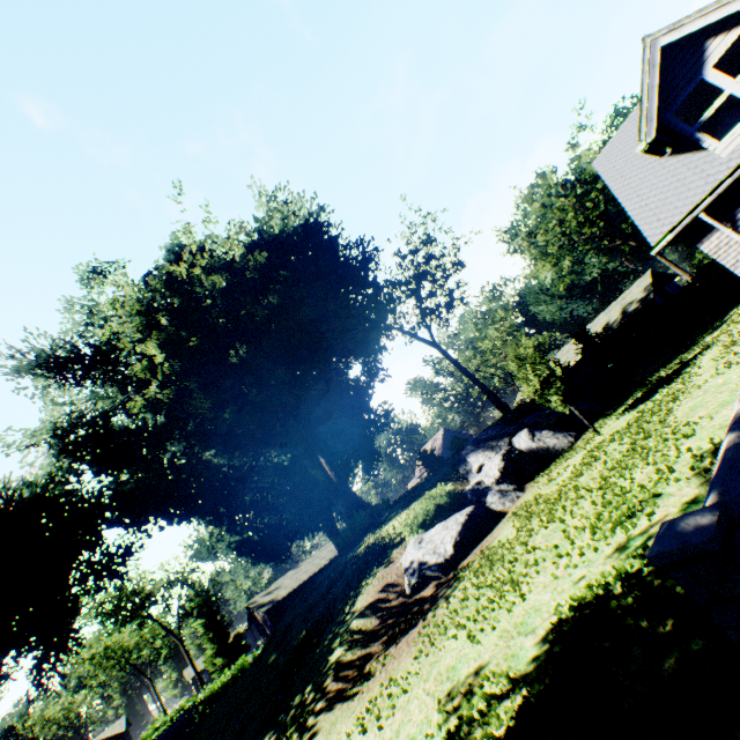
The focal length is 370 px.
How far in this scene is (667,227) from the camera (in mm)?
9508

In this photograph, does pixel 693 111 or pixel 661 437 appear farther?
pixel 693 111

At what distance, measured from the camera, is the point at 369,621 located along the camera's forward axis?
11.7 metres

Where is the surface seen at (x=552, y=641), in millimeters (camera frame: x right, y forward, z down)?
(2211, 4492, 3292)

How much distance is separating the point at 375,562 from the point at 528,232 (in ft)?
164

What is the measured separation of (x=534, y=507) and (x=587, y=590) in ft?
23.7

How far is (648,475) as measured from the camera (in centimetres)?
718

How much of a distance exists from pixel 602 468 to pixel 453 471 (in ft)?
30.4

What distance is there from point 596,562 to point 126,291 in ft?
89.2

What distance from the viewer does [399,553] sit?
14.8 m

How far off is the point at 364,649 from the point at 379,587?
295 cm

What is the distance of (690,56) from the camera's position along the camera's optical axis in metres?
8.59

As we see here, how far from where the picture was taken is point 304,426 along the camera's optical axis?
28.3m

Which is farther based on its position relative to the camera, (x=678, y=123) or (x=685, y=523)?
(x=678, y=123)

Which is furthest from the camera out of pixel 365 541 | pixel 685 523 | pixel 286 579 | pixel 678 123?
pixel 286 579

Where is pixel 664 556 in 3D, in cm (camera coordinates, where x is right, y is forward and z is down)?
(195, 246, 124)

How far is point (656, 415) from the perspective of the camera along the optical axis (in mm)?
10891

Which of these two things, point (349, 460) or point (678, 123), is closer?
point (678, 123)

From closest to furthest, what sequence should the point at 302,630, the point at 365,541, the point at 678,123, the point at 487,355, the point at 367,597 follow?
the point at 678,123
the point at 367,597
the point at 302,630
the point at 365,541
the point at 487,355

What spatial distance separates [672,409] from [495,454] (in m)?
8.80

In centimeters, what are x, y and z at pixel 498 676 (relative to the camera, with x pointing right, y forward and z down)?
(162, 466, 387)

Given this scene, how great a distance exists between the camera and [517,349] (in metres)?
16.0

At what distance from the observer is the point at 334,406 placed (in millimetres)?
36969
